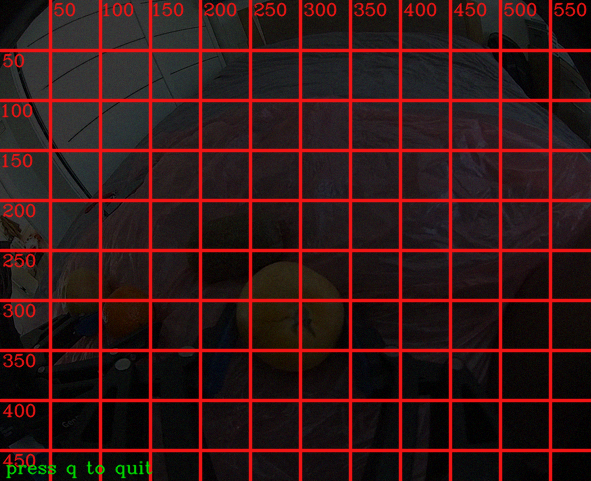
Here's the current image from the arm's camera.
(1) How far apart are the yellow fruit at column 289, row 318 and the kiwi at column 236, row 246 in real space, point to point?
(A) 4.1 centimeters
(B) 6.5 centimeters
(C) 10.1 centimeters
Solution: (B) 6.5 centimeters
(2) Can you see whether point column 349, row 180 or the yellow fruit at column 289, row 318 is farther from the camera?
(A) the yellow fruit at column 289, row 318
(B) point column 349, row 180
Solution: (B) point column 349, row 180
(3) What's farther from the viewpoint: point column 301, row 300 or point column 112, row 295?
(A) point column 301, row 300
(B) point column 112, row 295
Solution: (B) point column 112, row 295
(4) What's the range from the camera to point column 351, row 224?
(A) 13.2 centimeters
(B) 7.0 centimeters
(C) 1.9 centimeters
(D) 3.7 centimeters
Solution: (A) 13.2 centimeters
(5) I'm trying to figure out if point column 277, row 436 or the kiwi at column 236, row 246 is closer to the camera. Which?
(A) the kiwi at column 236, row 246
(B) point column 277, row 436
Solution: (B) point column 277, row 436
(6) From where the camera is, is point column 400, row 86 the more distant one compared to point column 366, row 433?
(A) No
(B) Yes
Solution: (B) Yes
